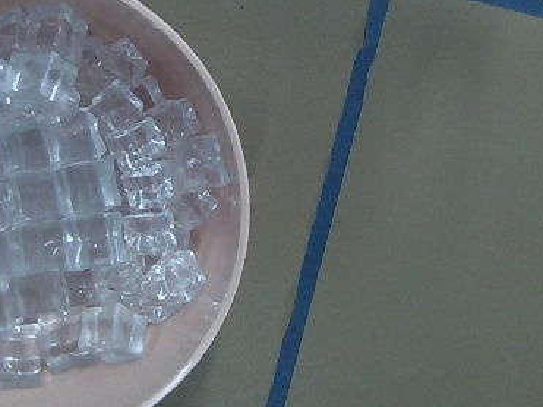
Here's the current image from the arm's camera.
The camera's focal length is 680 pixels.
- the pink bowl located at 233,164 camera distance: 282 mm
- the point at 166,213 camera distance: 315 mm
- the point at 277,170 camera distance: 368 mm
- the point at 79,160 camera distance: 303 mm
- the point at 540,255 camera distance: 377 mm
